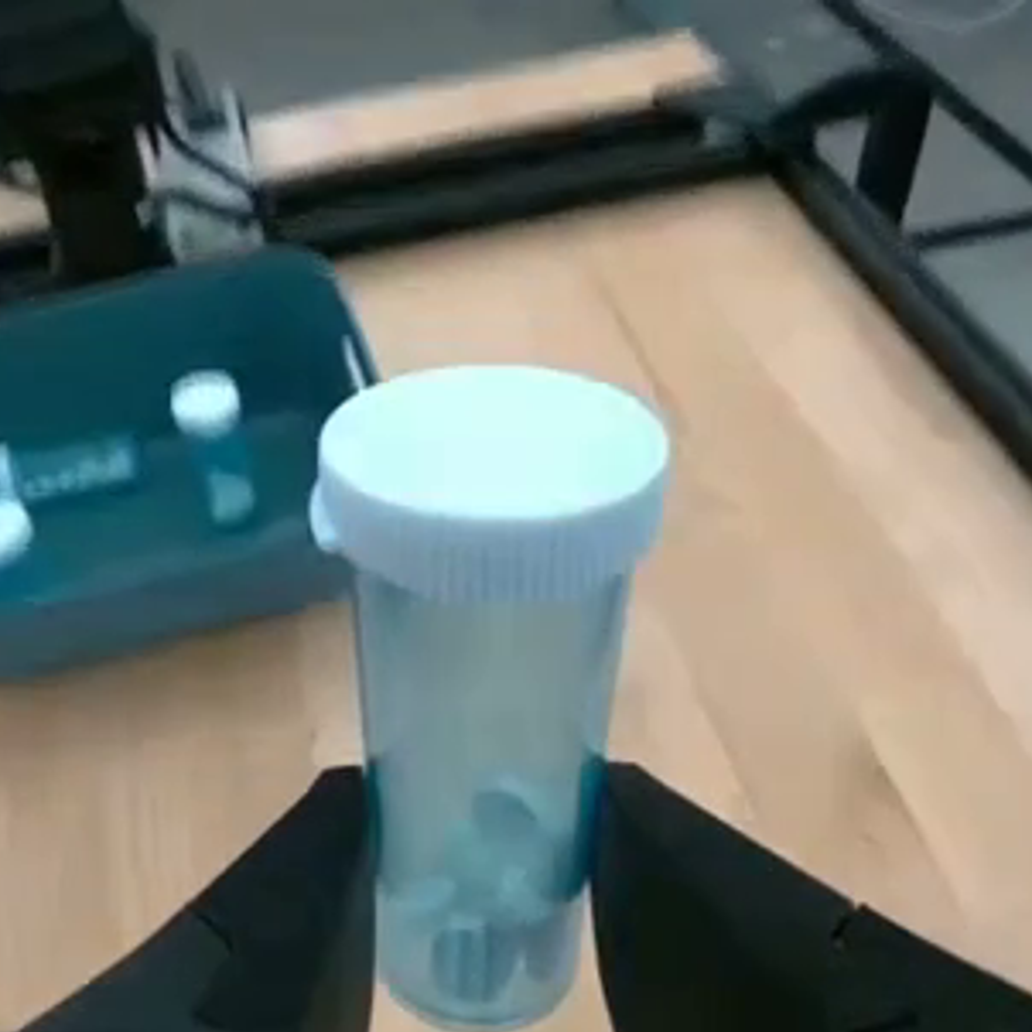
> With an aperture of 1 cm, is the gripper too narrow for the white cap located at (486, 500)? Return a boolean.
true
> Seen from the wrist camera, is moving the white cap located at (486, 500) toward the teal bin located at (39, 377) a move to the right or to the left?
left
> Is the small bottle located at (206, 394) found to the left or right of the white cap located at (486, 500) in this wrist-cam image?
left
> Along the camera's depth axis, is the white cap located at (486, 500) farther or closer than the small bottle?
closer
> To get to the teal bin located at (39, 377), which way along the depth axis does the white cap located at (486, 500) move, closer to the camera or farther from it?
farther
